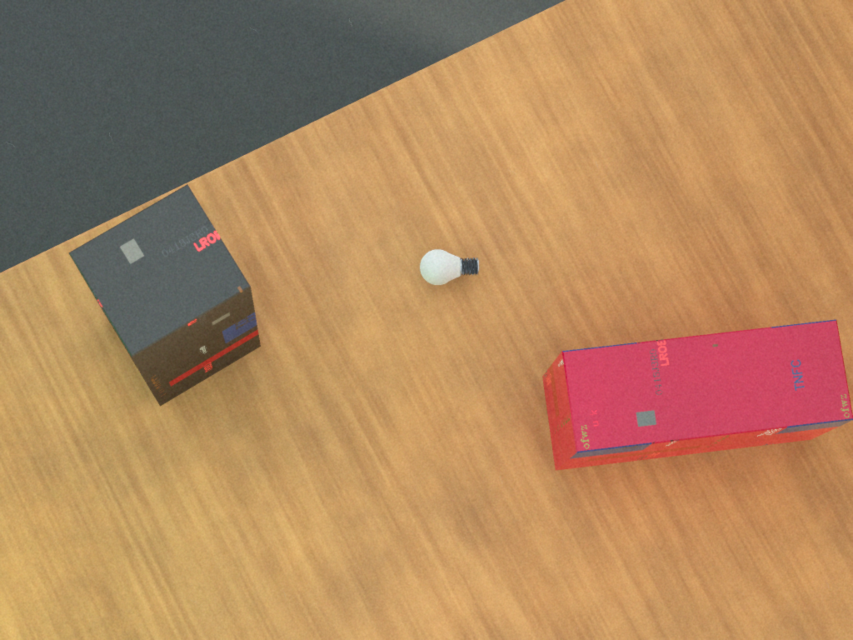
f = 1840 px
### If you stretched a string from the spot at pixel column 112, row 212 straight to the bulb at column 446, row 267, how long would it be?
35 inches

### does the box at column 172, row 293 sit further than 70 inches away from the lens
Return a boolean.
false

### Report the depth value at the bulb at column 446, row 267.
46 inches

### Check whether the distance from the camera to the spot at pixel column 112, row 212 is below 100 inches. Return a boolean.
true

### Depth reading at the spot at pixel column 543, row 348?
46 inches

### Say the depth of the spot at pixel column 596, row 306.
47 inches

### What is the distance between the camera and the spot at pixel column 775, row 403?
43 inches

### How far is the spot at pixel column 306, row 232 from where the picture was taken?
47 inches

